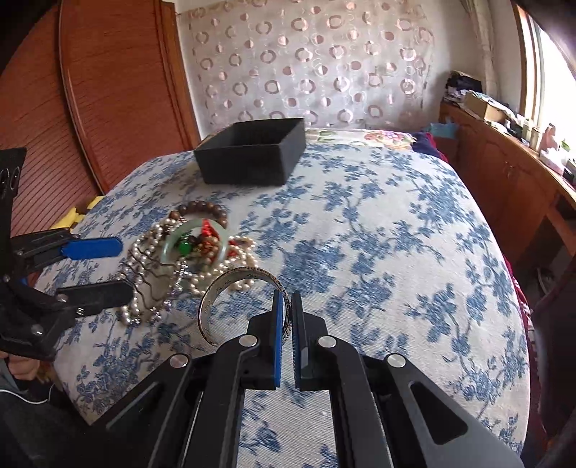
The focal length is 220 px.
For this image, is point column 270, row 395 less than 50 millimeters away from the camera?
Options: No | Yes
No
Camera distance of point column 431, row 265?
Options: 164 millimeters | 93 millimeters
164 millimeters
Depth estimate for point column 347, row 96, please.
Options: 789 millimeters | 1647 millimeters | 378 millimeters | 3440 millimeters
1647 millimeters
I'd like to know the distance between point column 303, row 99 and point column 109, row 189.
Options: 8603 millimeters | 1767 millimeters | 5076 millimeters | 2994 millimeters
1767 millimeters
